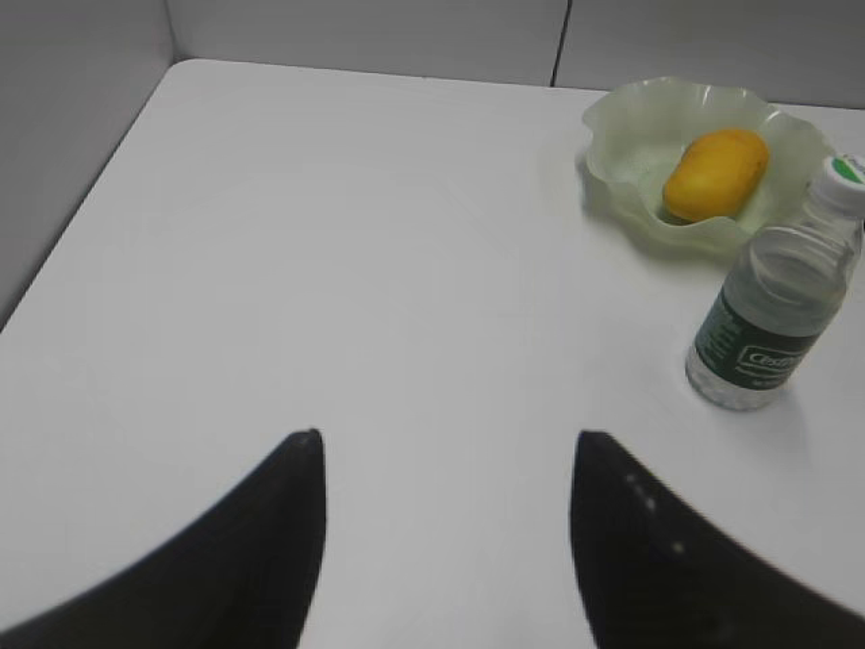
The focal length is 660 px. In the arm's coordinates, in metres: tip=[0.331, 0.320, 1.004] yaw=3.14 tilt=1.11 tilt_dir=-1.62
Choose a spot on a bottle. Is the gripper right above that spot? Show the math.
Bottle: pixel (781, 294)
Where the gripper would land: below the image
Offset right in the image ≈ 0.199 m
Offset up in the image ≈ 0.193 m
Image right, in the arm's axes = (cos(yaw), sin(yaw)) = (cos(3.14), sin(3.14)) = (-1.000, 0.002)
Image up, in the arm's axes = (-sin(yaw), cos(yaw)) = (-0.002, -1.000)
Move = offset right × image right + offset up × image up = 0.199 × (-1.000, 0.002) + 0.193 × (-0.002, -1.000) = (-0.199, -0.193) m
Target = tip + move = (0.331, 0.320) + (-0.199, -0.193) = (0.132, 0.127) m
Distance to move = √((-0.199)² + (-0.193)²) = 0.277 m
Lined up (within 0.02 m)? 0.277 ≥ 0.02, so no
